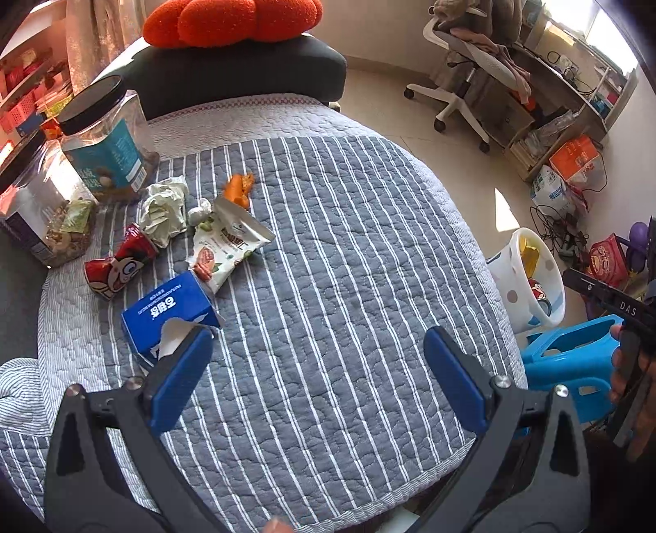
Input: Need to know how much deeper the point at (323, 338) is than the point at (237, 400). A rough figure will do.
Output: 2 in.
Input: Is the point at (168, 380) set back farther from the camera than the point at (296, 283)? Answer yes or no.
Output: No.
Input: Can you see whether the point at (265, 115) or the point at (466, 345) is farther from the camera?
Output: The point at (265, 115).
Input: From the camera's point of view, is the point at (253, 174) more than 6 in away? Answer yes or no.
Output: Yes.
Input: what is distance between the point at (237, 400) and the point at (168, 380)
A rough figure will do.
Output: 6 in.
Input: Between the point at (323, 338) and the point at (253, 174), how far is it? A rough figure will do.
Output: 9 in.
